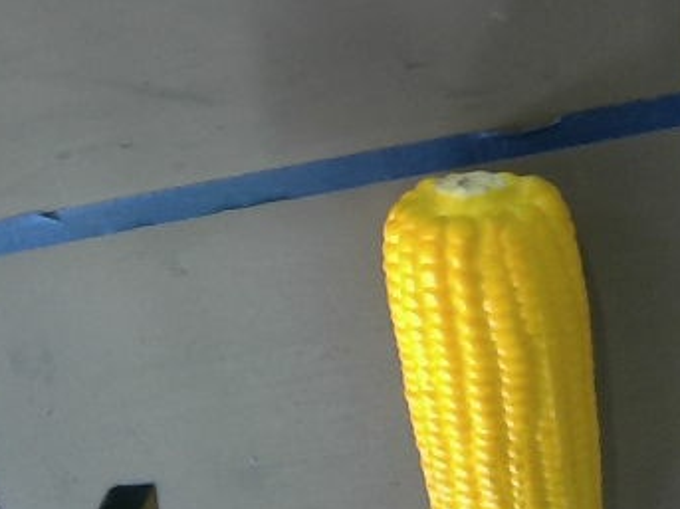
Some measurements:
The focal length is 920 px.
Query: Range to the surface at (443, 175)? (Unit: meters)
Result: About 0.258 m.
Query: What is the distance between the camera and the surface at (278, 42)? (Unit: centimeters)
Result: Roughly 24.5 cm from the viewpoint.
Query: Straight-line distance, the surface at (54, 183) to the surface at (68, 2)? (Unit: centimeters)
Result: I'd say 5.2 cm.
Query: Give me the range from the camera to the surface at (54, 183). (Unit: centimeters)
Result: It's 26.2 cm away.
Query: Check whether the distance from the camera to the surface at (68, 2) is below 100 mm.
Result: nope
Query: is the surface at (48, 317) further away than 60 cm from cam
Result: nope
